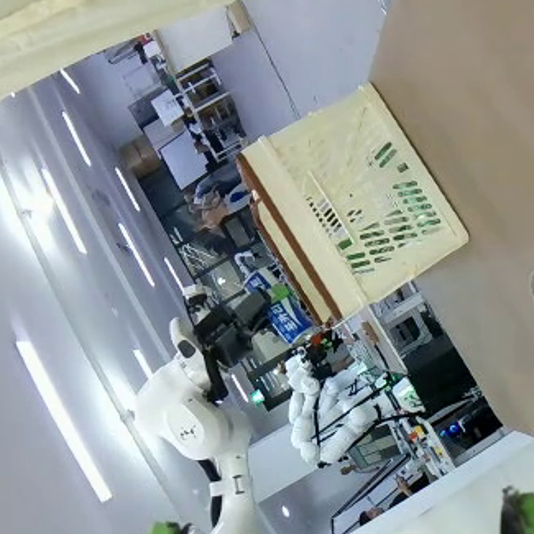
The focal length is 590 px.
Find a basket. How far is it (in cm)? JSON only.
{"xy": [355, 216], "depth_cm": 72.7}
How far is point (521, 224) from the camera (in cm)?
59.2
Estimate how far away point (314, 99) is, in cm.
399.4
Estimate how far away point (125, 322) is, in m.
5.370
